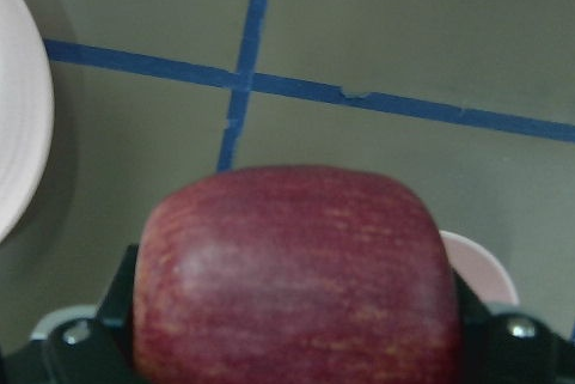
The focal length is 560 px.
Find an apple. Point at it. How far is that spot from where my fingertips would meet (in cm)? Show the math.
Where the fingertips would meet: at (278, 273), depth ≈ 15.9 cm
Apple: at (295, 300), depth ≈ 10.6 cm
Ahead = object depth − fingertip depth = 10.6 − 15.9 = -5.3 cm
Right of the fingertips ≈ 0.0 cm
Down from the fingertips ≈ -0.8 cm
Distance = √(ahead² + right² + down²) = √((-5.3)² + 0.0² + (-0.8)²) = 5.4 cm
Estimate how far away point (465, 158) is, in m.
0.32
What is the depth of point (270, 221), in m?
0.12
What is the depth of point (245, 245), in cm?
11.2
